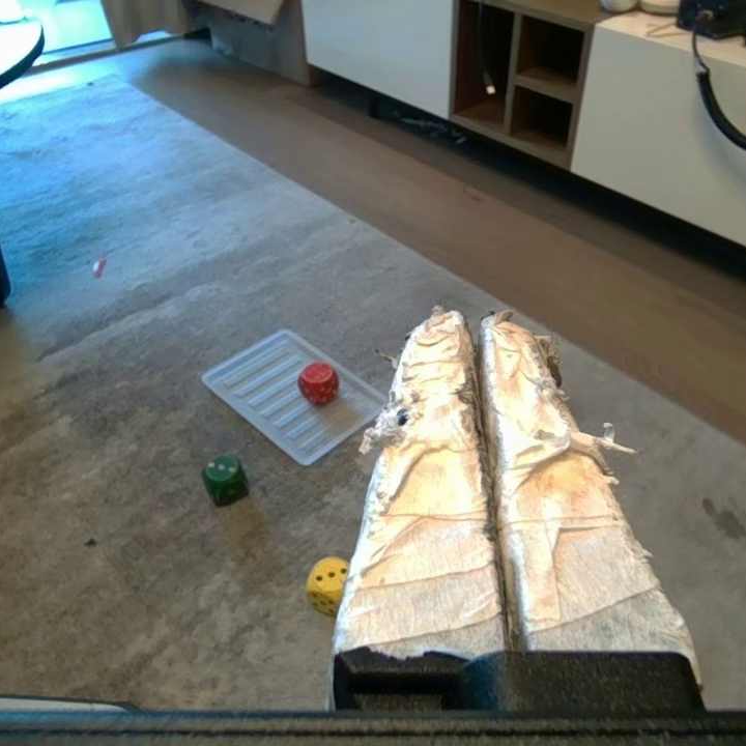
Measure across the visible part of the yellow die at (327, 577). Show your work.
Actual size ≈ 6.3 cm
Edge pixels: (318, 610), (333, 557)
Size in the image = √((333 - 318)² + (610 - 557)²) = 55 px
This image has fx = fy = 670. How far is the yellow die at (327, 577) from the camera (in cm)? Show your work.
Distance from the camera = focal length × actual size / size in the image = 670 × 6.3 / 55 = 76.7 cm
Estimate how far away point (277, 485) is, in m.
0.947
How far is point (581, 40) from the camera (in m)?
1.422
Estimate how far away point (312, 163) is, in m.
1.719
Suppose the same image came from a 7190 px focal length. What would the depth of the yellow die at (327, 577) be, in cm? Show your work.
Distance from the camera = focal length × actual size / size in the image = 7190 × 6.3 / 55 = 823.6 cm
